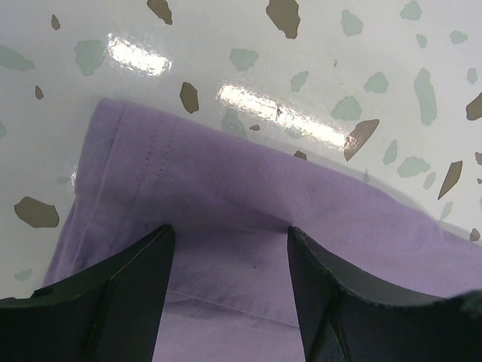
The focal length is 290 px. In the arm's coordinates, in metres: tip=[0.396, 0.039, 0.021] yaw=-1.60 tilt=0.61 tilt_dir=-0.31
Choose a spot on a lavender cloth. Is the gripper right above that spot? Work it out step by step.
Lavender cloth: pixel (154, 169)
Spot straight below the gripper: (227, 225)
Gap right in the image ≈ -0.035 m
Gap up in the image ≈ 0.031 m
Image right, in the arm's axes = (cos(yaw), sin(yaw)) = (cos(-1.60), sin(-1.60)) = (-0.029, -1.000)
Image up, in the arm's axes = (-sin(yaw), cos(yaw)) = (1.000, -0.029)
Move = gap right × image right + gap up × image up = -0.035 × (-0.029, -1.000) + 0.031 × (1.000, -0.029) = (0.032, 0.034) m
New position = tip + move = (0.396, 0.039) + (0.032, 0.034) = (0.428, 0.073) m
Distance to move = √(0.032² + 0.034²) = 0.047 m
Lined up (within 0.02 m)? 0.047 ≥ 0.02, so no
